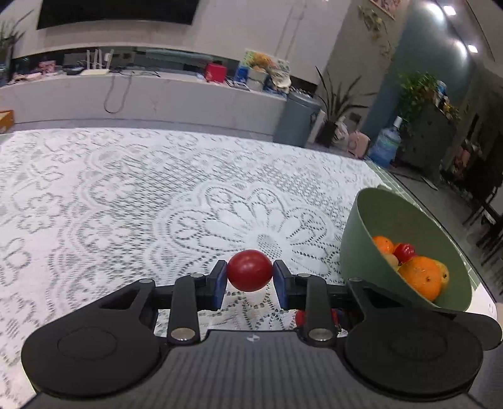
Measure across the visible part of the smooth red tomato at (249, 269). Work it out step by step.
True size ~ 2.8 cm
Edge pixels: (249, 249), (249, 292)
Apparent size = 292 - 249 = 43 px
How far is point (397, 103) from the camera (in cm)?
217.1
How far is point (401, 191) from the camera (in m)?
0.58
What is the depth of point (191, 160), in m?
0.36
